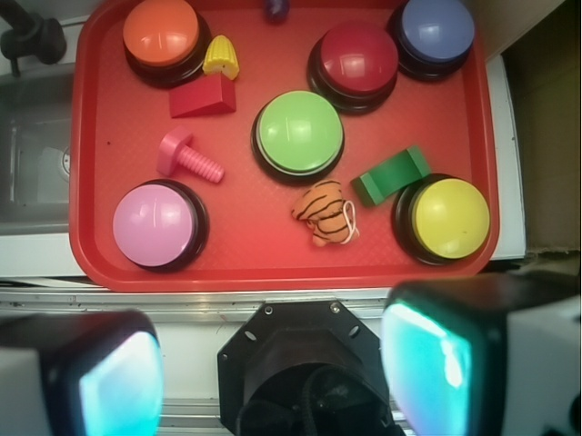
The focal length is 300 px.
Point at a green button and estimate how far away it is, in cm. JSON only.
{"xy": [298, 133], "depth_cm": 25.3}
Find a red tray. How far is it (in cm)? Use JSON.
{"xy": [254, 254], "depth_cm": 28.3}
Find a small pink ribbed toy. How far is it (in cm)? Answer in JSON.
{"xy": [185, 157], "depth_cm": 26.2}
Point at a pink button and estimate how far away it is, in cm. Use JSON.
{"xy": [156, 225], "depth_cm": 25.2}
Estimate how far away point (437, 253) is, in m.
0.256
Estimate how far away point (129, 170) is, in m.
0.286
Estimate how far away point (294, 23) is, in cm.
29.6
